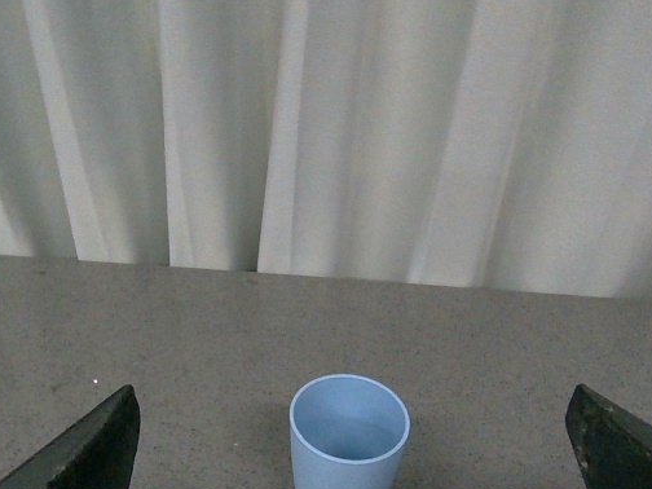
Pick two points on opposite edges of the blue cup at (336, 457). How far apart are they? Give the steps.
Actual size ≈ 6.8 cm
Edge pixels: (291, 457), (400, 457)
Size in pixels = 400 - 291 = 109 px
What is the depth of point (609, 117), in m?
0.534
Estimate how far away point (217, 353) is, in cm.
54.3
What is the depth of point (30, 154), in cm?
65.5
